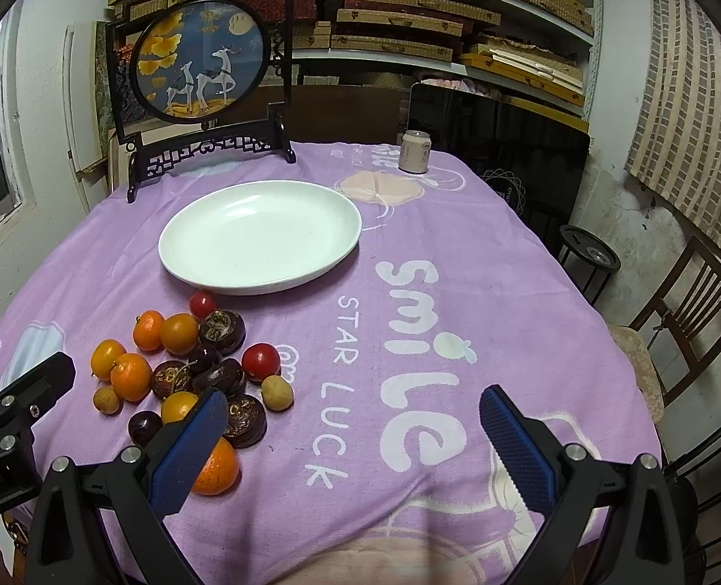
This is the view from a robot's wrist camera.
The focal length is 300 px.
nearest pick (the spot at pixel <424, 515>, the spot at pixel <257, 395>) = the spot at pixel <424, 515>
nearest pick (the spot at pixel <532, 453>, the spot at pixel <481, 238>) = the spot at pixel <532, 453>
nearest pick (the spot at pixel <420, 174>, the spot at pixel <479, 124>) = the spot at pixel <420, 174>
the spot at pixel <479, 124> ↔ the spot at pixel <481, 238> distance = 101.8 centimeters
